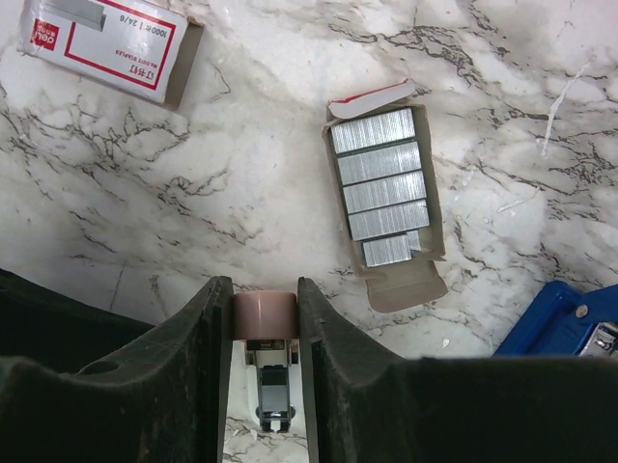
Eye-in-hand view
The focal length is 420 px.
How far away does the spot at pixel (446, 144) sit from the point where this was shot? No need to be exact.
19 centimeters

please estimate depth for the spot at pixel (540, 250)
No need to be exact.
20 centimeters

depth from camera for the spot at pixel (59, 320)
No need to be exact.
16 centimeters

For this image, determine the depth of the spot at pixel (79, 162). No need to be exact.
19 centimeters

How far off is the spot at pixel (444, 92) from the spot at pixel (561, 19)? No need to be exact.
5 centimeters

